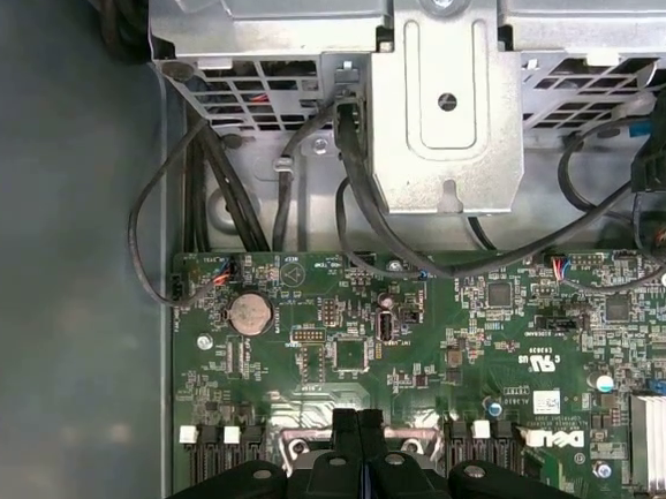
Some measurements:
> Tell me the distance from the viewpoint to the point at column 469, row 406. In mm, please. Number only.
223
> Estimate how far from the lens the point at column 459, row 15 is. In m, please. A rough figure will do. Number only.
0.15
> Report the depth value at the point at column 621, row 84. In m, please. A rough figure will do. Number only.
0.18
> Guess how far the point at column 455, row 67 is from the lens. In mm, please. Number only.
147
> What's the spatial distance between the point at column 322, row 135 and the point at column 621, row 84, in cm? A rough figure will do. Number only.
13
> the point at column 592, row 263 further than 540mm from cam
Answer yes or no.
No.
